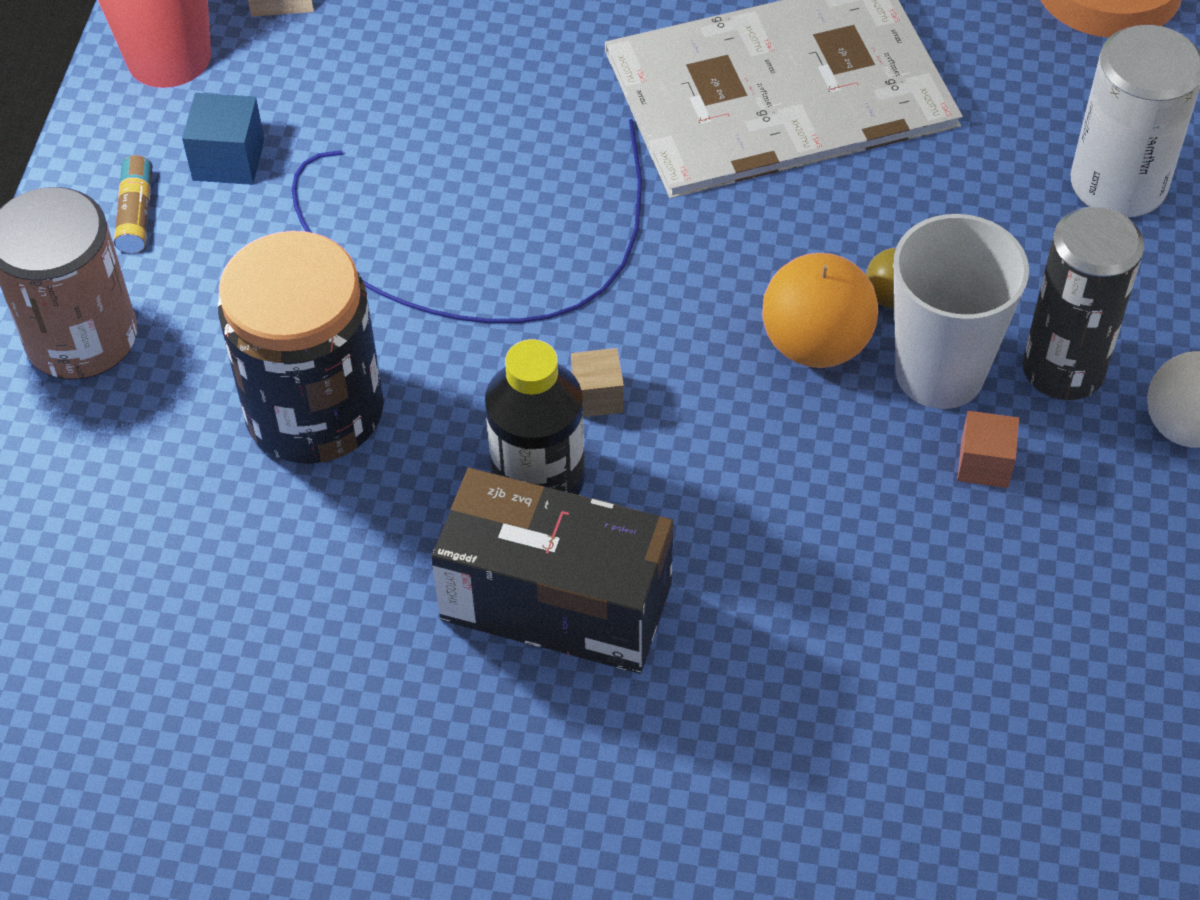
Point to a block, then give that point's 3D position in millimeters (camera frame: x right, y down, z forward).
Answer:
(223, 138), at (-253, -209, 1469)

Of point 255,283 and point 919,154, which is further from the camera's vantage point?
point 919,154

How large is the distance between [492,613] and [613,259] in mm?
297

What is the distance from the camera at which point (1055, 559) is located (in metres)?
1.325

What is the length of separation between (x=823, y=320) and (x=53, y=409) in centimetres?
49.2

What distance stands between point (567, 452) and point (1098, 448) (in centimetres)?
33.8

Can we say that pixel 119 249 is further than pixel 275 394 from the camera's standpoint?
Yes

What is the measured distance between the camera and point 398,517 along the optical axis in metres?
1.347

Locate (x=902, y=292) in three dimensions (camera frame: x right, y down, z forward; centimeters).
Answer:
(18.1, -9.4, 131.0)

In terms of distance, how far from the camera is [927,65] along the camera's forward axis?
1.544 meters

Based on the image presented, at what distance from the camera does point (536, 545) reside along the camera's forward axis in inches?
49.11

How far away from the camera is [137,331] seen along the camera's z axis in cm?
143.1

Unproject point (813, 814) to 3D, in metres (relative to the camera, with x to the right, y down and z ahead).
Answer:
(0.120, 0.205, 1.232)

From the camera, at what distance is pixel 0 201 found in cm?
270.5

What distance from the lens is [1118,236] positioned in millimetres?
1294

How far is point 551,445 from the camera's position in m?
1.288

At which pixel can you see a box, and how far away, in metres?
[553,569], 1.238 metres

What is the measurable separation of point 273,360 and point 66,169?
12.86 inches

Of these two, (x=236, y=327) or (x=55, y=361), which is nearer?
(x=236, y=327)
